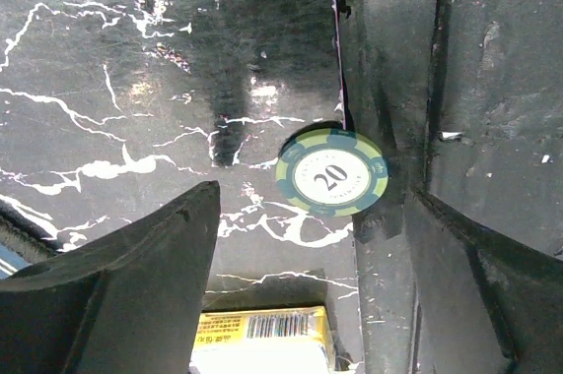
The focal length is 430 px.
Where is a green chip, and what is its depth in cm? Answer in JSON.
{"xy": [331, 169], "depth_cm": 15.0}
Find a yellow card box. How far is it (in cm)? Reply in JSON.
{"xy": [276, 342], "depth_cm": 19.6}
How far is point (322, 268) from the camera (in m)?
0.19
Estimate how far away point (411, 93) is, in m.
0.14
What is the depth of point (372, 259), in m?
0.19
